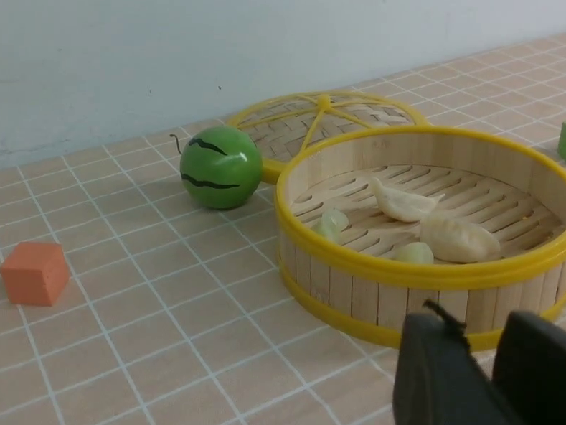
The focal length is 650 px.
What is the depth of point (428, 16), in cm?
87.0
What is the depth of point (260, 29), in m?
0.780
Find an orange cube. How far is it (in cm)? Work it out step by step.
Location: (34, 267)
Edges: (32, 304), (36, 243)
Size in pixels = √((36 - 32)² + (304 - 243)²) = 61 px
Physical size ≈ 4.7 cm
Distance from the camera = focal length · physical size / size in pixels = 650 · 4.7 / 61 = 50.1 cm
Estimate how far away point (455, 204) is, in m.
0.524
